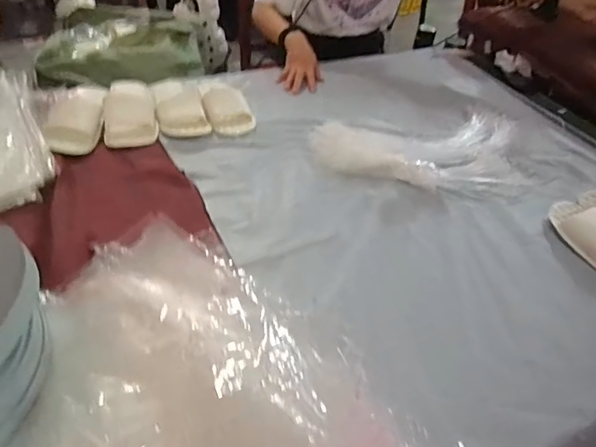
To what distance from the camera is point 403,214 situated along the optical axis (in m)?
0.773

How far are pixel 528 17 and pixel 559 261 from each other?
72.2 centimetres

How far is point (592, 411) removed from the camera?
0.572 metres

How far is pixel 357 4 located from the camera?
119.0cm

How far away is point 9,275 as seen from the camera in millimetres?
493

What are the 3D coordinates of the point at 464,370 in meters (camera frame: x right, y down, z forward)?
(0.210, 0.187, 0.598)

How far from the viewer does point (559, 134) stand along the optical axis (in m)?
0.989

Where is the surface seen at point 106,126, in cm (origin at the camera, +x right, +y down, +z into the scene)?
(-35.3, -17.9, 87.1)

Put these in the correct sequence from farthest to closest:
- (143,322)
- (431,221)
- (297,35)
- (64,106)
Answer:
(297,35), (64,106), (431,221), (143,322)

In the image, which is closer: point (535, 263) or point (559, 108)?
point (535, 263)

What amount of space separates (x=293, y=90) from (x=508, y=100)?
49.6 cm

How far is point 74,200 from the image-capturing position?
2.388 feet

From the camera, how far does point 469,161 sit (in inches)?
34.30

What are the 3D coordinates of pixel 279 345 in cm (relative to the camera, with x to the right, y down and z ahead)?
(-1.8, 11.6, 44.7)

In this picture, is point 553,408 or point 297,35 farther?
point 297,35

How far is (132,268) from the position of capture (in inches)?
23.30

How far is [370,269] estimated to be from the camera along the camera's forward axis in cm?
69.1

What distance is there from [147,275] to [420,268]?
385 mm

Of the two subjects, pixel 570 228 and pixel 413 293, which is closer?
pixel 413 293

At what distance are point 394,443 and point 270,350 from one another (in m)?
0.177

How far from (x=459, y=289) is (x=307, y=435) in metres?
0.376

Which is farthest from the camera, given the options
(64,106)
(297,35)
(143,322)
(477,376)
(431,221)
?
(297,35)

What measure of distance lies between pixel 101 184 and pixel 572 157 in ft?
2.885
